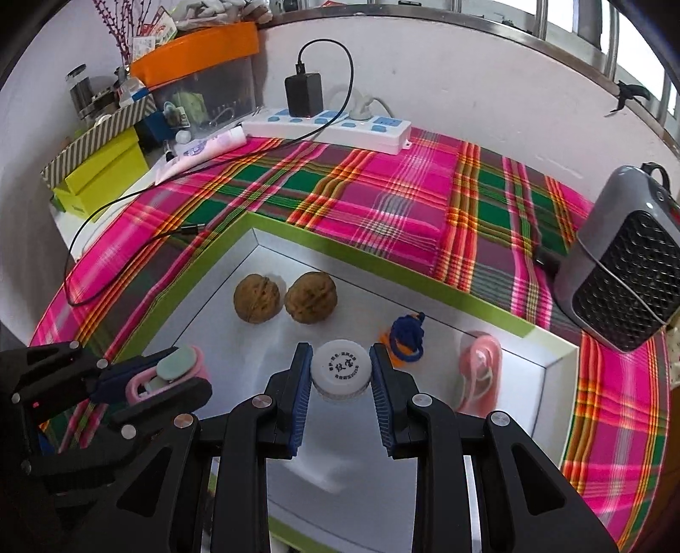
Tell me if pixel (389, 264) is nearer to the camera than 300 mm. Yes
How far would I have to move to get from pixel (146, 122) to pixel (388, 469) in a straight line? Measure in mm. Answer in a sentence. Taking depth into account, pixel (146, 122) and pixel (388, 469) are 633 mm apart.
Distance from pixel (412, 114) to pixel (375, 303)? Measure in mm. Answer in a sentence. The distance of pixel (375, 303) from pixel (412, 114) is about 390 mm.
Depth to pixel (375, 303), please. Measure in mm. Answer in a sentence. Pixel (375, 303) appears at a camera distance of 166 mm.
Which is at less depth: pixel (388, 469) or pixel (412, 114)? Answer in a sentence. Of pixel (388, 469) and pixel (412, 114), the shallower in depth is pixel (388, 469).
